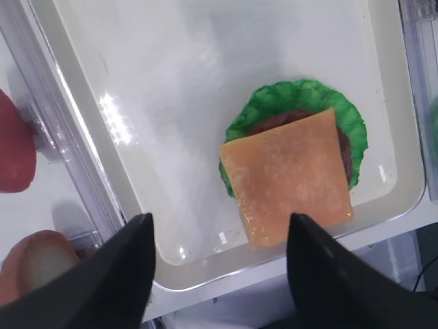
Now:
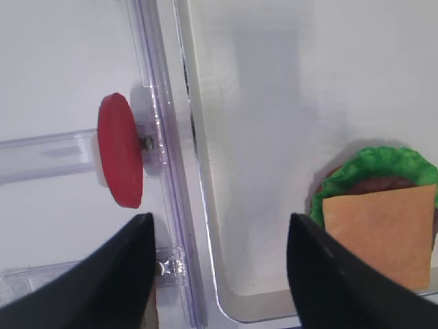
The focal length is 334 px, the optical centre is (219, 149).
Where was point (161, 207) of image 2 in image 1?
[72, 190]
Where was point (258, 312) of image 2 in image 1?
[197, 279]
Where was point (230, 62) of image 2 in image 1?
[102, 23]
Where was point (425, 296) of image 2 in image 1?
[368, 231]
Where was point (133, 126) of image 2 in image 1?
[11, 110]
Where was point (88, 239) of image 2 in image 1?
[6, 237]
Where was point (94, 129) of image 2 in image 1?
out of view
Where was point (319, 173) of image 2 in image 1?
[227, 124]
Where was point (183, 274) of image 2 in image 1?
hidden
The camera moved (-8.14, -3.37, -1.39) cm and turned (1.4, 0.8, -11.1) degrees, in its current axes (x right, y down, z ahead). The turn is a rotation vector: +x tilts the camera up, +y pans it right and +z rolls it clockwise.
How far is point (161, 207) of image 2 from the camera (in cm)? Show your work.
In image 1: (72, 190)
Lens distortion: small
With the camera's turn undone = (72, 190) rotated by (-1.4, -0.8, 11.1) degrees = (60, 169)
Shift in x = 60 - 161 = -101 px
Pixels from centre = 60 - 219 = -159 px
Depth = (focal length * move right - pixels from centre * move ahead) / shift = (334 * (-8.14) - (-159) * (-1.39)) / (-101) = (-2718.76 - 221.01) / (-101) = -2939.77 / (-101) = 29.1 cm
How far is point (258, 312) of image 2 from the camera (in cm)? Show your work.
In image 1: (197, 279)
Lens distortion: small
With the camera's turn undone = (197, 279) rotated by (-1.4, -0.8, 11.1) degrees = (166, 281)
Shift in x = 166 - 258 = -92 px
Pixels from centre = 166 - 219 = -53 px
Depth = (focal length * move right - pixels from centre * move ahead) / shift = (334 * (-8.14) - (-53) * (-1.39)) / (-92) = (-2718.76 - 73.67) / (-92) = -2792.43 / (-92) = 30.4 cm
